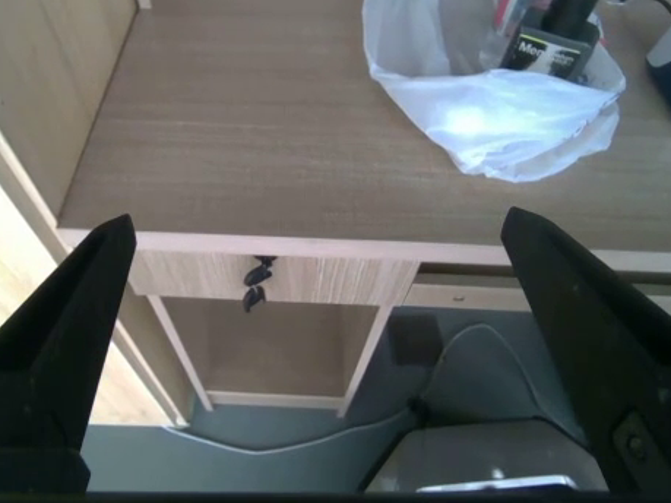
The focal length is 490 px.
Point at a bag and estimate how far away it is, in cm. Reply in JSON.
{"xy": [516, 122], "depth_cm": 38.8}
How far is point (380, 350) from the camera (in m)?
1.066
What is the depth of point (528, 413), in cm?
99.7
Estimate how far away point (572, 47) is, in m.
0.385
